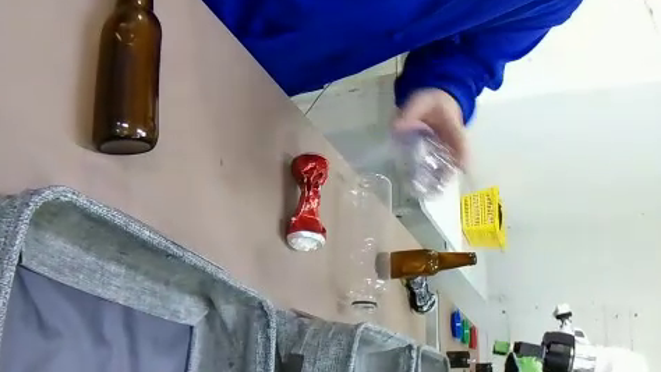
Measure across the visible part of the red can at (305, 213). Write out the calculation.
Physical size ≈ 13.0 cm
Endpoints: (304, 251), (308, 154)
Size in pixels = √((308 − 304)² + (251 − 154)²) = 97 px
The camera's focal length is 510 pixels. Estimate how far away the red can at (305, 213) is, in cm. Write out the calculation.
Depth = focal length × physical size ÷ size in pixels = 510 × 13.0 ÷ 97 = 68.4 cm
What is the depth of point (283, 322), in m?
0.598
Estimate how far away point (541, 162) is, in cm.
281.2
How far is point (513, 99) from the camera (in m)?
2.233
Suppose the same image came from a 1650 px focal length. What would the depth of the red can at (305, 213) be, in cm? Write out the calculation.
Depth = focal length × physical size ÷ size in pixels = 1650 × 13.0 ÷ 97 = 221.1 cm
